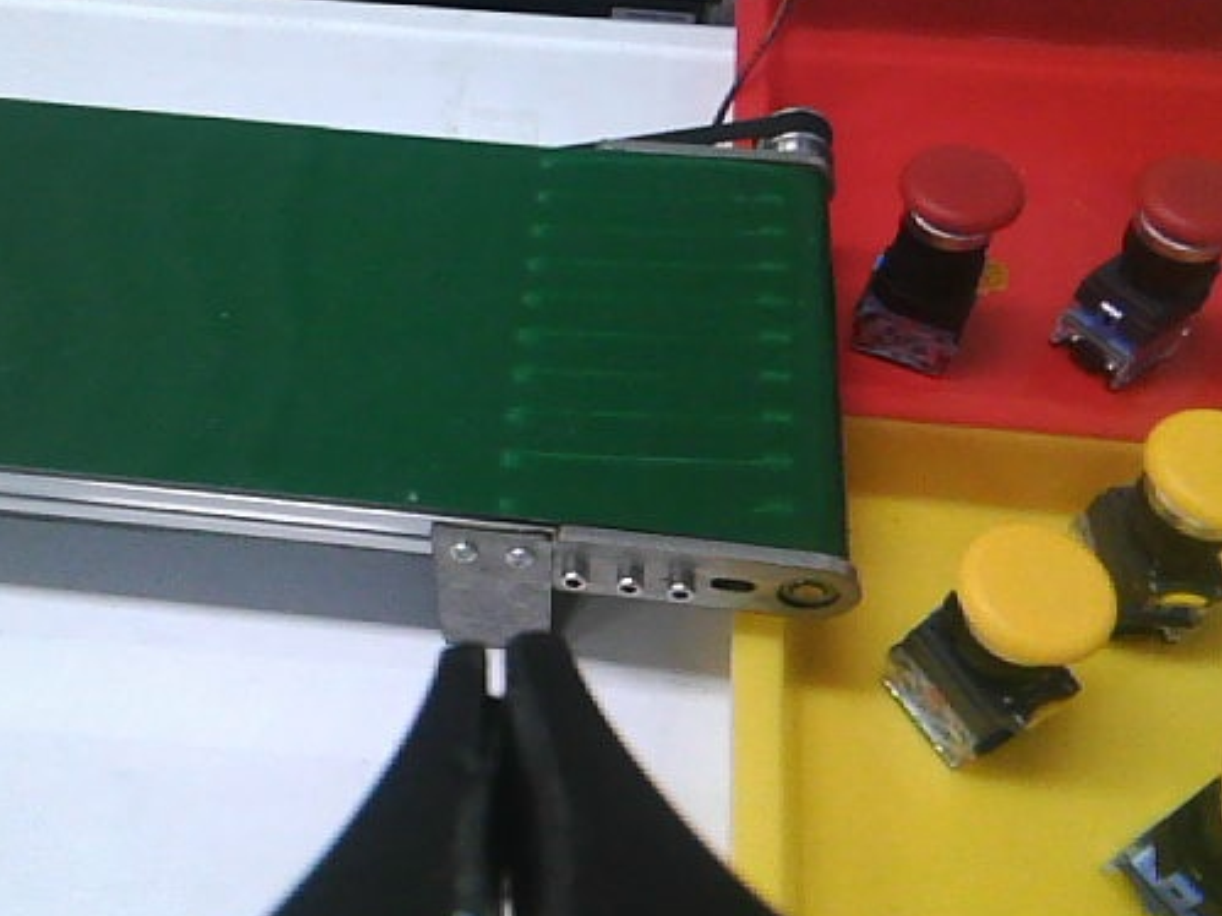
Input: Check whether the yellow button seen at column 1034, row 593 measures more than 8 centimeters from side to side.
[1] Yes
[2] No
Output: 2
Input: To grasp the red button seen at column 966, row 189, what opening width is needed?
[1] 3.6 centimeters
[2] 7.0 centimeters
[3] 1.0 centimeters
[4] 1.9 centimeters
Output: 1
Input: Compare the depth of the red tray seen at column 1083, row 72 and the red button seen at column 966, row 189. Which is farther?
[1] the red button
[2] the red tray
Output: 2
